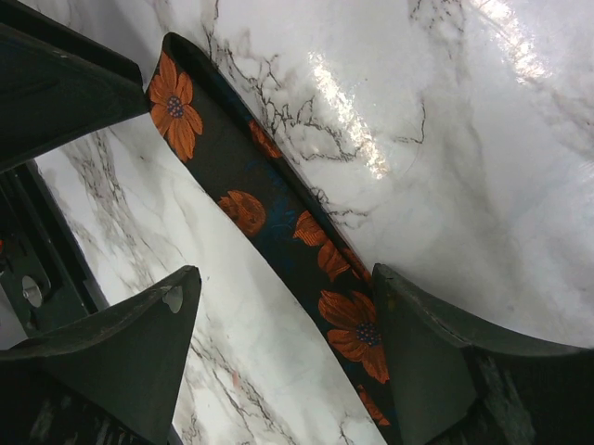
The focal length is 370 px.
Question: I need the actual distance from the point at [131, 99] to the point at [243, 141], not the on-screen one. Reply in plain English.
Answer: Best guess: 5.6 centimeters.

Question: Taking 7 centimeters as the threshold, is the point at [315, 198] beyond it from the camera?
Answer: Yes.

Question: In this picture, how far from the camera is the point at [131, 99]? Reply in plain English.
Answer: 16.0 centimeters or so.

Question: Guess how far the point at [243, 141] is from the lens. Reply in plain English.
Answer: Estimated at 15.3 centimeters.

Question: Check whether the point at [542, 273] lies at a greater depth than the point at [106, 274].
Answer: No.

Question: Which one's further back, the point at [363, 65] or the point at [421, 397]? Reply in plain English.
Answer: It would be the point at [363, 65].

